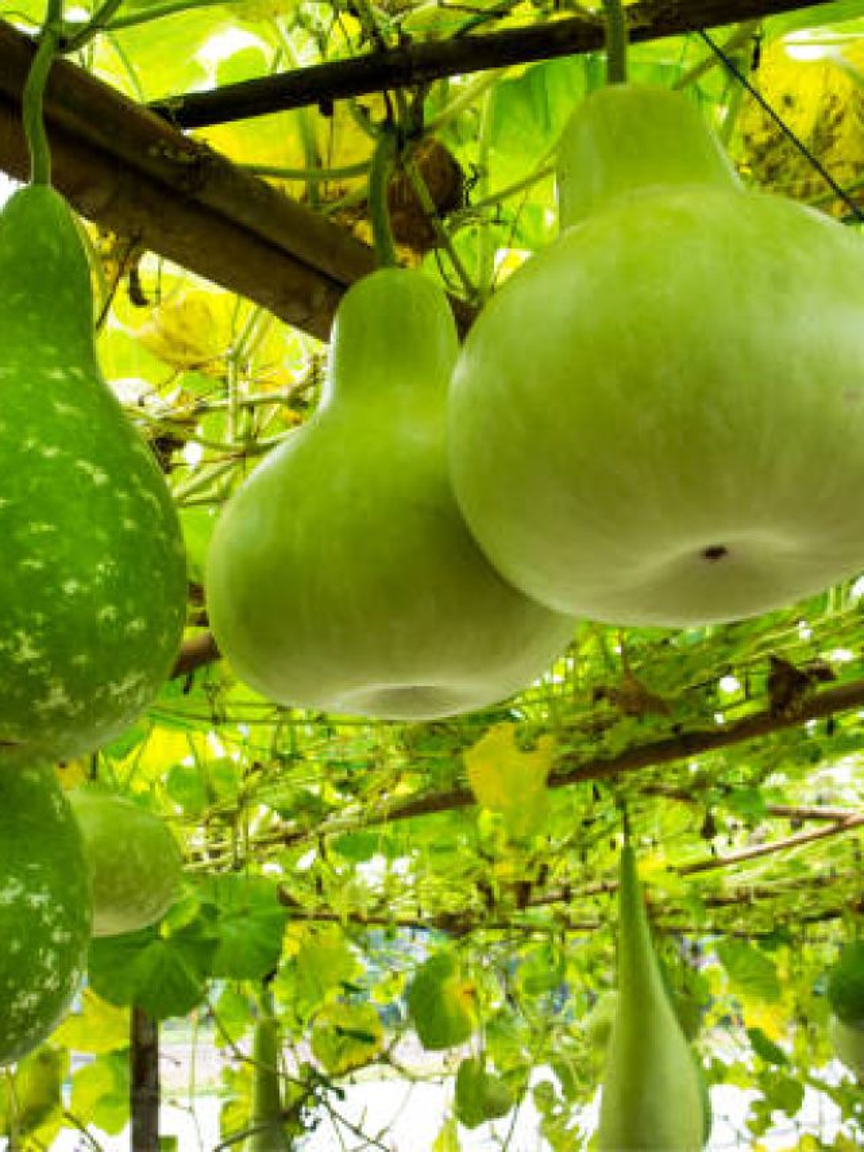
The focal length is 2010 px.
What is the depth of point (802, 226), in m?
1.065
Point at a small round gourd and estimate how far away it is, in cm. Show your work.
Pixel: (126, 862)
Edge pixels: (105, 793), (145, 927)
Apparent size = √((145 - 105)² + (927 - 793)²) = 140 px
Actual size ≈ 13.5 cm
Distance = focal length · actual size / apparent size = 2010 · 13.5 / 140 = 193.8 cm
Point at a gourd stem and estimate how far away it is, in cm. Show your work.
Pixel: (381, 197)
Edge pixels: (382, 127), (382, 266)
Apparent size = 266 - 127 = 139 px
Actual size ≈ 8.7 cm
Distance = focal length · actual size / apparent size = 2010 · 8.7 / 139 = 125.8 cm
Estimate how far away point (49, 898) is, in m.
1.238
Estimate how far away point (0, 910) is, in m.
1.216
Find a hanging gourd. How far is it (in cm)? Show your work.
Pixel: (373, 539)
Edge pixels: (369, 276), (377, 713)
Apparent size = √((377 - 369)² + (713 - 276)²) = 437 px
Actual size ≈ 25.6 cm
Distance = focal length · actual size / apparent size = 2010 · 25.6 / 437 = 117.7 cm
